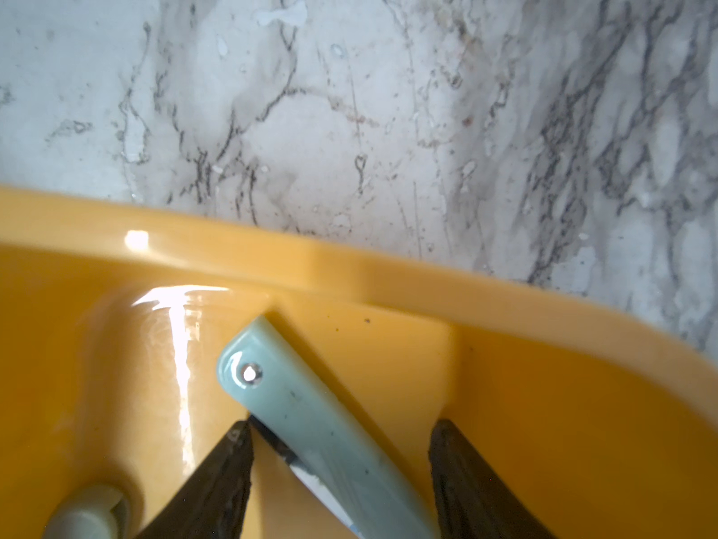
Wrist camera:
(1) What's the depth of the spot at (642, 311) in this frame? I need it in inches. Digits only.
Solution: 4.5
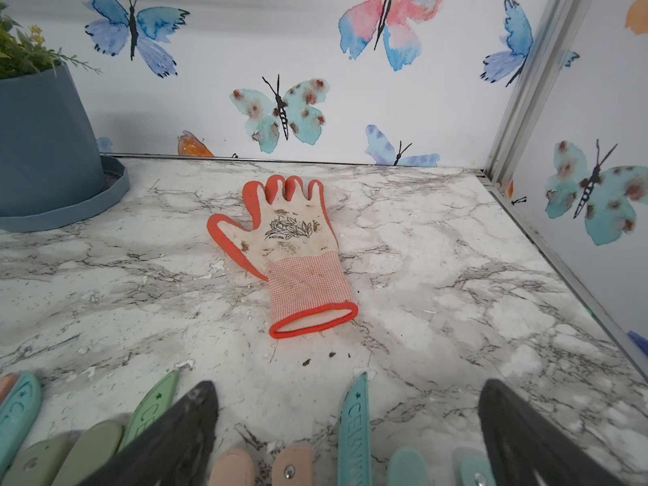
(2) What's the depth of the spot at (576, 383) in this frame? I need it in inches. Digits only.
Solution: 7.4
